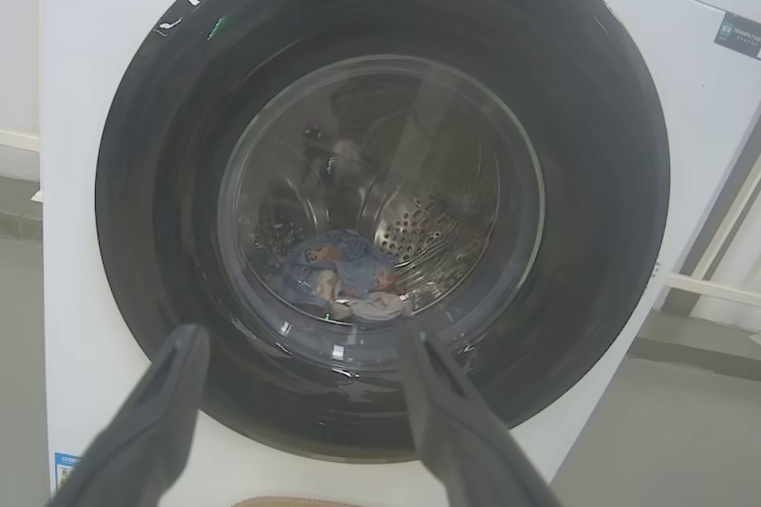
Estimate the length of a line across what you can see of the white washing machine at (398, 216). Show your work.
True size ~ 59.6 cm
Opposite edges: (44, 216), (701, 216)
Size in the image = 701 - 44 = 657 px
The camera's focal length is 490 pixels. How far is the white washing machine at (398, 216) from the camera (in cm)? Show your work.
Depth = focal length * true size / size in the image = 490 * 59.6 / 657 = 44.5 cm
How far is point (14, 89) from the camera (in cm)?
117.2
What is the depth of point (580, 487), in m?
0.877
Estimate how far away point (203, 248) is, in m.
0.446
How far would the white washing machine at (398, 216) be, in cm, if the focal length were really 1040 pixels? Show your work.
Depth = focal length * true size / size in the image = 1040 * 59.6 / 657 = 94.3 cm
